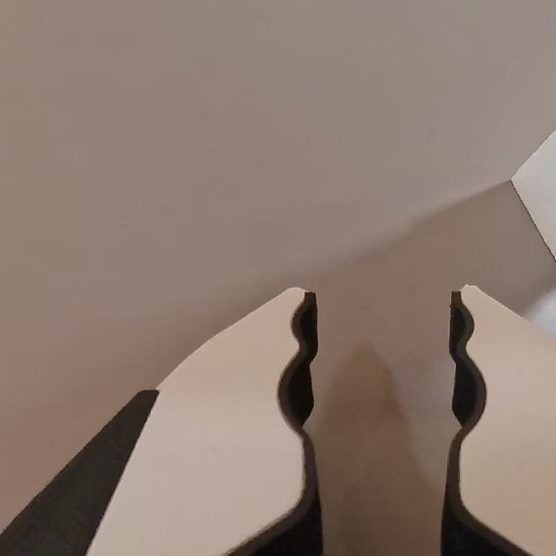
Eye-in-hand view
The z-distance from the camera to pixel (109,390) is 164 millimeters.
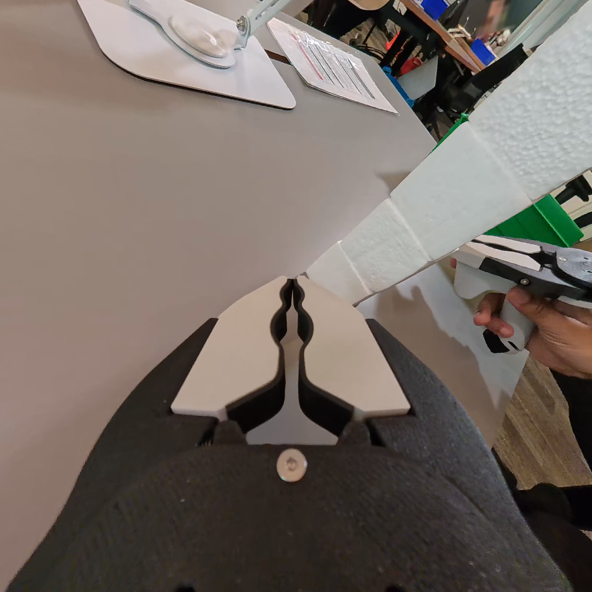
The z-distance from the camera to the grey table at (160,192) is 192 millimeters.
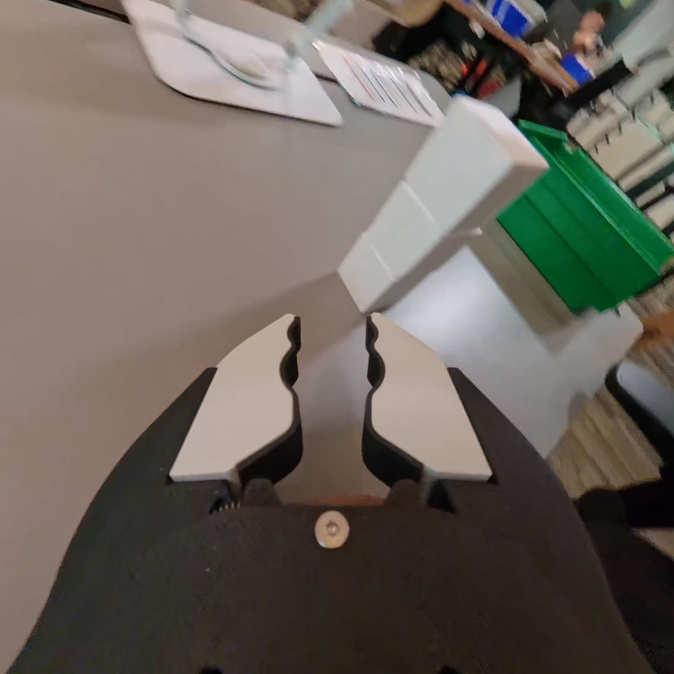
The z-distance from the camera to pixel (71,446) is 135 millimeters.
